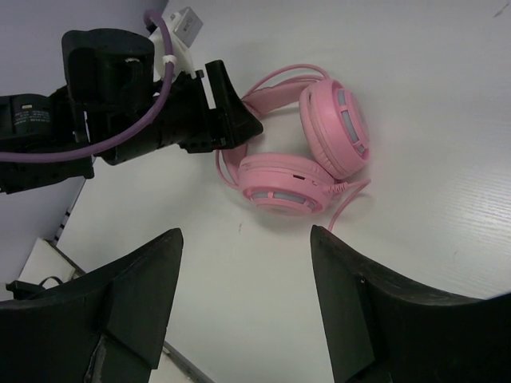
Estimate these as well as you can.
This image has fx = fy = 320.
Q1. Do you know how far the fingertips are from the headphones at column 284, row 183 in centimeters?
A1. Approx. 15.2 cm.

